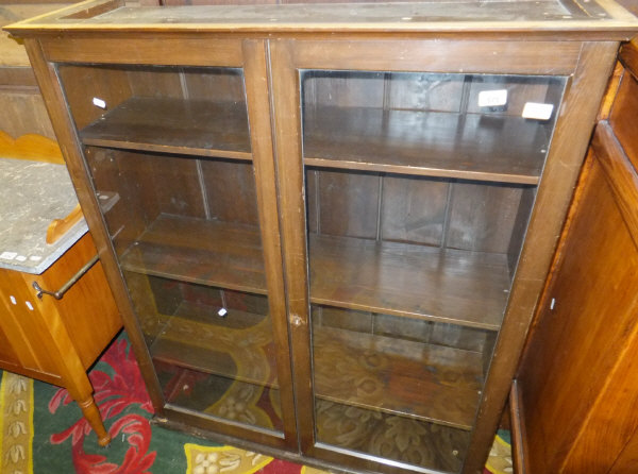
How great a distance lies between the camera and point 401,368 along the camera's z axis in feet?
5.01

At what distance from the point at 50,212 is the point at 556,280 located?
4.98ft

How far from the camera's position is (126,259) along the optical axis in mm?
1358

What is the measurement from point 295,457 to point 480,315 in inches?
33.6

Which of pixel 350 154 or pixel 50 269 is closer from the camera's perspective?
pixel 350 154

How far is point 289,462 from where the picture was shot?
1641 millimetres

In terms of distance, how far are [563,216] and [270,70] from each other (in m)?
0.61

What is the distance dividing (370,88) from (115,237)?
0.79 metres

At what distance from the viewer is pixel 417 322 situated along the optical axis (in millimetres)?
1553

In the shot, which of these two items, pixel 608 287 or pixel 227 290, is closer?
pixel 608 287

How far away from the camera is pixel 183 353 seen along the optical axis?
1614mm

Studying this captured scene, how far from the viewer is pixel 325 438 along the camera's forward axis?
1.60 m

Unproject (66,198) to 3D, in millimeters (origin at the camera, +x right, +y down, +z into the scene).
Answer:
(-835, -128, 1584)

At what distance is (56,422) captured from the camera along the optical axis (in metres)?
1.77

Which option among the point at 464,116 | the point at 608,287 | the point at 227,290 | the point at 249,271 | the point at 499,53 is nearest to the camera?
the point at 499,53

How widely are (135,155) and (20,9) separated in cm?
62

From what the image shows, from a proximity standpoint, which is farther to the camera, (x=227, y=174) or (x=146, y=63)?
(x=227, y=174)

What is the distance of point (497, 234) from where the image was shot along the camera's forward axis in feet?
4.21

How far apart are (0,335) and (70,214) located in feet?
1.60

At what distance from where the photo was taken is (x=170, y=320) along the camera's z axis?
167 cm

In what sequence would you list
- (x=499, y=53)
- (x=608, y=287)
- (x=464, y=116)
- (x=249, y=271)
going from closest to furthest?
(x=499, y=53) → (x=608, y=287) → (x=464, y=116) → (x=249, y=271)

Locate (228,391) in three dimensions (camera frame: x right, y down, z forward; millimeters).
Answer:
(-326, 554, 1717)

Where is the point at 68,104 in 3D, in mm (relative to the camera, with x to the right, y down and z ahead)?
(-562, -297, 1075)
